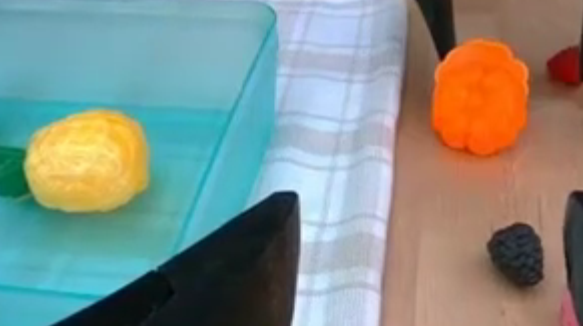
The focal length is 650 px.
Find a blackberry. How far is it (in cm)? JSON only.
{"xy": [515, 247], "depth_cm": 27.5}
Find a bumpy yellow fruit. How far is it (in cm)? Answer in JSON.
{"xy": [87, 153], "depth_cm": 28.4}
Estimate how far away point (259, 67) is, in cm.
30.6
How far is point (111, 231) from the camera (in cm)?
30.2
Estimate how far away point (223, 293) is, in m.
0.071
